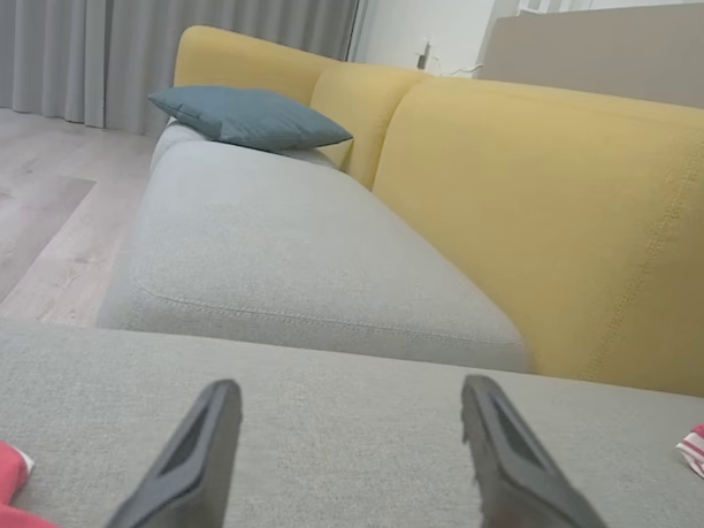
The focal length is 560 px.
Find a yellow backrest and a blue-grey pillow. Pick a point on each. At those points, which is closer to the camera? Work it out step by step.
Yellow backrest: pixel (630, 214), depth ≈ 70.2 cm
Blue-grey pillow: pixel (252, 119), depth ≈ 164.4 cm
Depths: 70.2 < 164.4
Closer to the camera: yellow backrest
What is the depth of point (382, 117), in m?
1.710
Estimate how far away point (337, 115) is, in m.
2.115
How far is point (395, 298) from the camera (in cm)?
74.3
